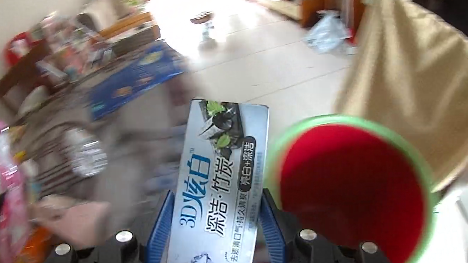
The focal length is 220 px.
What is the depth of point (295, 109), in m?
1.359
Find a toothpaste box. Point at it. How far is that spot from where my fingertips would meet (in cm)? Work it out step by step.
Where the fingertips would meet: at (217, 199), depth ≈ 12.9 cm
Toothpaste box: at (218, 215), depth ≈ 10.4 cm
Forward = object depth − fingertip depth = 10.4 − 12.9 = -2.5 cm
Right of the fingertips ≈ 0.0 cm
Down from the fingertips ≈ 0.1 cm
Total distance = √(forward² + right² + down²) = √((-2.5)² + 0.0² + 0.1²) = 2.5 cm
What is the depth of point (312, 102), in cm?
137.2
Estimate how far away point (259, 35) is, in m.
2.118
